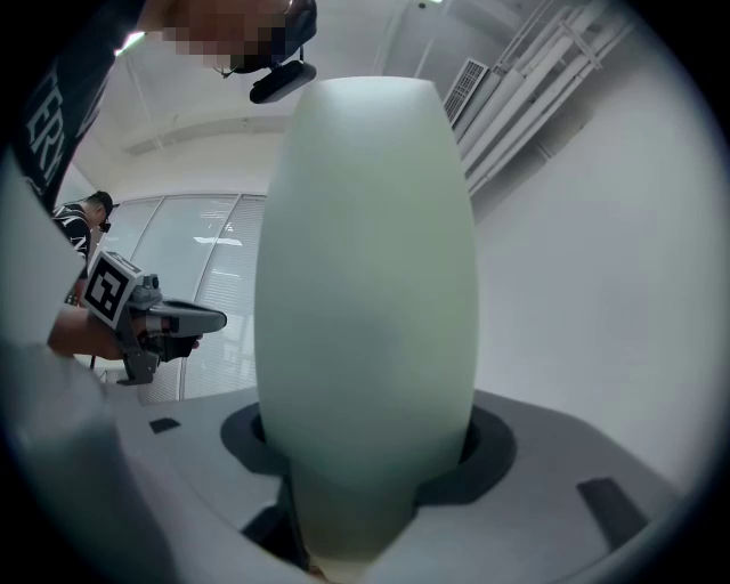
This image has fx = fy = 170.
What's the camera-distance offset of the surface at (524, 270) beyond the board at (366, 274) (m)? Number only. -> 1.17
Let me know the depth of the surface at (505, 165). Use m. Number only. -> 1.44
0.4 m: is the surface at (213, 318) farther than that from the camera? -> No.
How much more depth does the surface at (496, 241) have than the surface at (224, 236) (m)? Number only. -> 0.40
Report the depth value at the surface at (489, 378). Use m. Number only. -> 1.30
Find the depth of the surface at (236, 260). Use m. Number only. -> 1.16
